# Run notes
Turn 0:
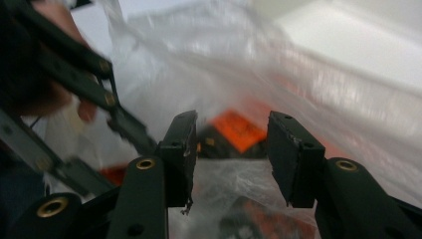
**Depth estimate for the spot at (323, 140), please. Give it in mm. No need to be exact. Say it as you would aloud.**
Two hundred fifteen millimetres.

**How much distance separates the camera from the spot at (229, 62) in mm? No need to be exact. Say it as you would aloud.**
Two hundred ninety millimetres.

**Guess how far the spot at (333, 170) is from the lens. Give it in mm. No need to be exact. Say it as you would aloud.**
Sixty-six millimetres.

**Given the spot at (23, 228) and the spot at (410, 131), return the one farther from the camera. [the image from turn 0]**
The spot at (410, 131).

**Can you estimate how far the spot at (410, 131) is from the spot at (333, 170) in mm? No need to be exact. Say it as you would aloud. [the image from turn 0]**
Two hundred twelve millimetres.

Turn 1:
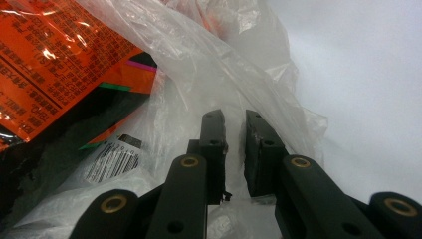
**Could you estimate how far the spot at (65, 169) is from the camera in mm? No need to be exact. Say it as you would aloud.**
One hundred nine millimetres.

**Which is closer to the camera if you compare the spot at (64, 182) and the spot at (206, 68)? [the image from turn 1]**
The spot at (64, 182).

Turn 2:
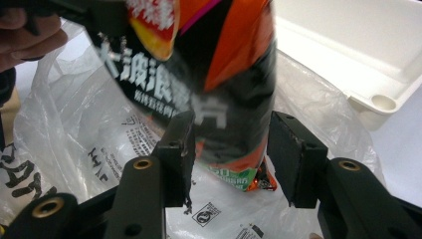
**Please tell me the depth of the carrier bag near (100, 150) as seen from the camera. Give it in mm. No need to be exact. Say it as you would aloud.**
Two hundred forty-two millimetres.

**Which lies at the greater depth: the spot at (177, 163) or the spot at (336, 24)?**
The spot at (336, 24).

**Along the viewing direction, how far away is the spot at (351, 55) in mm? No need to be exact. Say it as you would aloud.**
Three hundred twenty millimetres.

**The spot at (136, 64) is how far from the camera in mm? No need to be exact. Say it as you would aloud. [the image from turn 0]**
Three hundred one millimetres.

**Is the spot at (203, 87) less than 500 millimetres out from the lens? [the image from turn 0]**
Yes.

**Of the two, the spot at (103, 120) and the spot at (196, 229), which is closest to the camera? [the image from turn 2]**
The spot at (196, 229).

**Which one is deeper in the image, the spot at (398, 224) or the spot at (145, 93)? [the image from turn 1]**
The spot at (145, 93).

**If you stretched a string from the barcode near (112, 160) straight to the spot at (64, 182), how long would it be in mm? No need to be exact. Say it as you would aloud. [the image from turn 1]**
Twenty-one millimetres.

